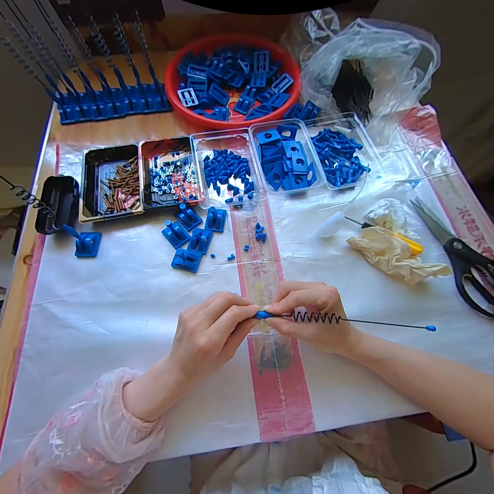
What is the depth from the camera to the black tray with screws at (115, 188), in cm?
40.1
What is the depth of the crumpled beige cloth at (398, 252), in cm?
33.7
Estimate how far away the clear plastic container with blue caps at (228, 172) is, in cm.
41.0
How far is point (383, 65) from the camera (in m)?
0.372
